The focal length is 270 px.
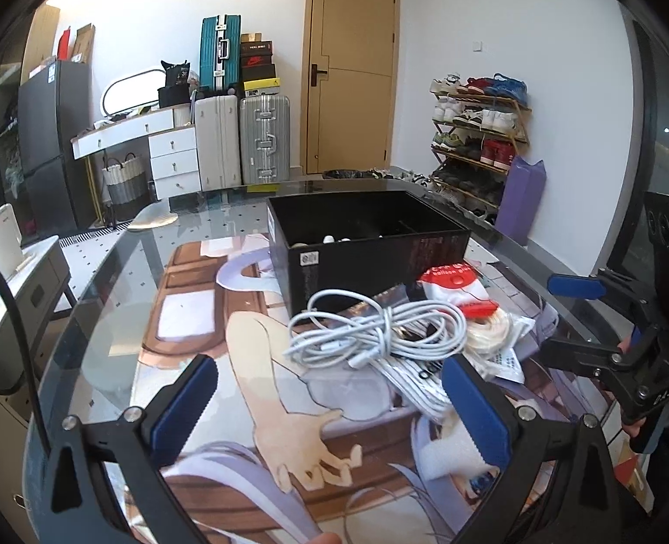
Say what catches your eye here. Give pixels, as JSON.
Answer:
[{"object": "glass table", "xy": [113, 293]}]

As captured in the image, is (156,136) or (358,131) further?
(358,131)

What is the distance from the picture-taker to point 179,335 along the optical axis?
0.198 meters

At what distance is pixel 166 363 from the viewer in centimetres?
17.2

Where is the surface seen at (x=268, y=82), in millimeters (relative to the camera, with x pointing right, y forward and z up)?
(-456, 1501, 1335)

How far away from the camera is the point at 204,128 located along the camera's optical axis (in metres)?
1.438

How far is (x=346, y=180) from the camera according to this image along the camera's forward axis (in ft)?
2.143

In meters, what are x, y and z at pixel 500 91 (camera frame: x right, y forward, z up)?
(0.912, 1.010, 0.994)

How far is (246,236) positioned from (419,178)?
1966 millimetres

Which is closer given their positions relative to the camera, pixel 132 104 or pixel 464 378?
pixel 464 378

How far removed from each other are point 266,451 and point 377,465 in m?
0.066

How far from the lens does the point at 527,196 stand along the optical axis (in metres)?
1.136

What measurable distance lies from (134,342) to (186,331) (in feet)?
0.181

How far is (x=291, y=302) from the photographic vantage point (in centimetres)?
20.5

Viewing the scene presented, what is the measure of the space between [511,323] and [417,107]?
247.7 cm

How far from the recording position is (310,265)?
0.627ft

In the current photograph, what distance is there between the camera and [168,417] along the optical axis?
0.063 meters
